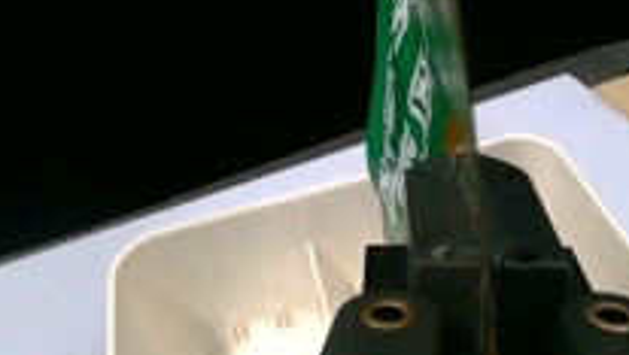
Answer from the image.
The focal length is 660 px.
Prompt: Work out how far the tray near (192, 262) is from the camera's viewpoint. Reply in plain English.
Response: The camera is 35.8 centimetres from the tray near (192, 262).

Prompt: Would you say the spot at (259, 247) lies more than 20 centimetres from where the camera is?
Response: Yes

Prompt: Find the depth of the spot at (429, 229). Reply in plain English.
Response: Depth: 8.3 centimetres.

Prompt: Work out how far the spot at (618, 262) is from the camera's viewpoint. Reply in plain English.
Response: Depth: 30.2 centimetres.

Prompt: Looking at this photo, would you say the spot at (557, 162) is nearer to the camera than the spot at (600, 141)?
Response: Yes

Prompt: The tray near (192, 262) is how far from the spot at (429, 229)? Reply in plain English.
Response: My estimate is 28.8 centimetres.

